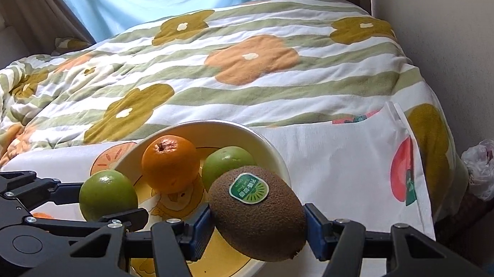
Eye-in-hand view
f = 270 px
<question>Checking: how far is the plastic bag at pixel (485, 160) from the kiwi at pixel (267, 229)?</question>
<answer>70.2 cm</answer>
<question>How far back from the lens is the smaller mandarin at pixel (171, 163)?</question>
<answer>24.4 cm</answer>
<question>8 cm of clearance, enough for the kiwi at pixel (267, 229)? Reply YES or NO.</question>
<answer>YES</answer>
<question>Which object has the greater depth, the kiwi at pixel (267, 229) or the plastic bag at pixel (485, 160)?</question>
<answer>the plastic bag</answer>
